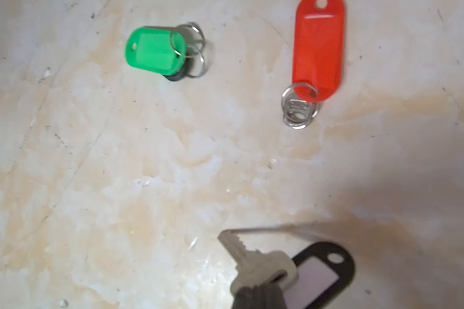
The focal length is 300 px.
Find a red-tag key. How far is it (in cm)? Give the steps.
Location: (320, 44)
Opposite edges: (294, 55), (342, 63)
Size in pixels = √((342 − 294)² + (63 − 55)²) = 49 px
Physical size ≈ 2.2 cm
Depth = focal length × physical size / size in pixels = 300 × 2.2 / 49 = 13.5 cm
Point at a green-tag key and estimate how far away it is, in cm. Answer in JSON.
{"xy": [156, 53], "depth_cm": 16.4}
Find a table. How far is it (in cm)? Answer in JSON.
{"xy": [12, 179], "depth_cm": 21.4}
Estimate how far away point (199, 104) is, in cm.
16.0
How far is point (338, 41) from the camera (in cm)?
13.2
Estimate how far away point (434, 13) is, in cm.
12.1
